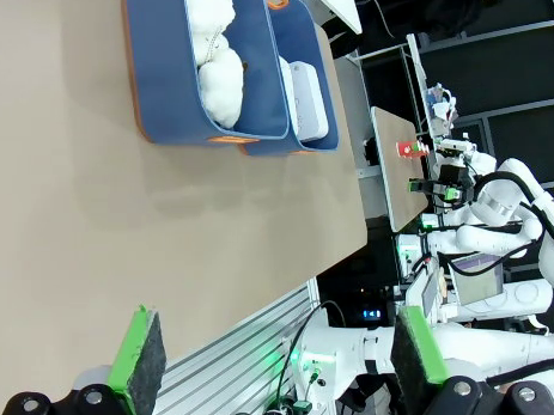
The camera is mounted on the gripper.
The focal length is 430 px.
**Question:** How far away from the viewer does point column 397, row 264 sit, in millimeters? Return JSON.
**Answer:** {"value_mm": 2016}

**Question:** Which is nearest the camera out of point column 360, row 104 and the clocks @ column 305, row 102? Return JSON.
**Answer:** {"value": "clocks @ column 305, row 102"}

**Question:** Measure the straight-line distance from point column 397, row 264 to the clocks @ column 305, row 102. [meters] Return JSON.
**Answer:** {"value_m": 1.477}

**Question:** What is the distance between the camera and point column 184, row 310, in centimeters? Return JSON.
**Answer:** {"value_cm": 48.1}

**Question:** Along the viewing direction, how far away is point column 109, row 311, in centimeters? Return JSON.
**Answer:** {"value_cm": 38.8}

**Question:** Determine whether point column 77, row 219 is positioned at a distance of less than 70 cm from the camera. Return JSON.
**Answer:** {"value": true}

